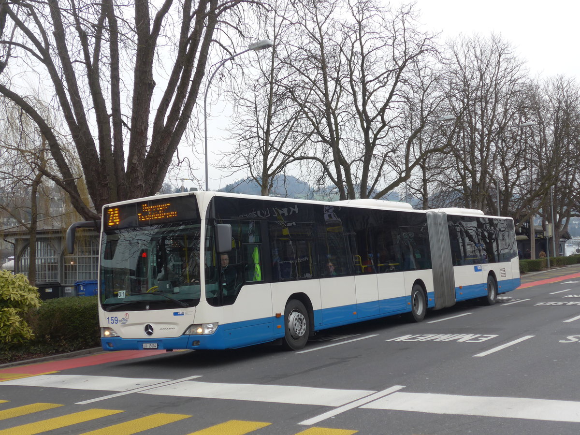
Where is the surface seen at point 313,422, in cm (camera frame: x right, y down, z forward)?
(24, 203, 594)

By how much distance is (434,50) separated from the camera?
2445 cm

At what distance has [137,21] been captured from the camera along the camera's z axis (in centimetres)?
1454

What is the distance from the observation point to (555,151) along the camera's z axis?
1670 inches

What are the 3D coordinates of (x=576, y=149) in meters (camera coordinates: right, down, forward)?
(21.08, -5.00, 44.00)

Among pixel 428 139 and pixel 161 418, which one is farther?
pixel 428 139

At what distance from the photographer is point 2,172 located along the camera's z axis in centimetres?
1498

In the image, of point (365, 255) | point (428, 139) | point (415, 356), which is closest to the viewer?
point (415, 356)

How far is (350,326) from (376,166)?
36.8 feet

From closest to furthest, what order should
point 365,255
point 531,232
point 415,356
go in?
point 415,356
point 365,255
point 531,232

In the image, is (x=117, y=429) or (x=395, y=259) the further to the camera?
(x=395, y=259)

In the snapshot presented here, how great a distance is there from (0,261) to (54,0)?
32388mm

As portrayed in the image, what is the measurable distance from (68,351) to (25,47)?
673 centimetres

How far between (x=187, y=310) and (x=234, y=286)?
35.4 inches

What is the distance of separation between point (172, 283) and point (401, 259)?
7606 millimetres

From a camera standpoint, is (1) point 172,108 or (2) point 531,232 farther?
(2) point 531,232

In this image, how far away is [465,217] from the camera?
19.7 meters

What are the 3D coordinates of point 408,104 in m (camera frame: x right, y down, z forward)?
(4.83, -4.62, 24.34)

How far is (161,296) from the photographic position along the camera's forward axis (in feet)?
32.8

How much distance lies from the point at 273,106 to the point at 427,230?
900 centimetres

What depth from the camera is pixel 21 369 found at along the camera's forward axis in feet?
36.9

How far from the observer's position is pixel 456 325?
14539 mm

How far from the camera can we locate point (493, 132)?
3759 cm
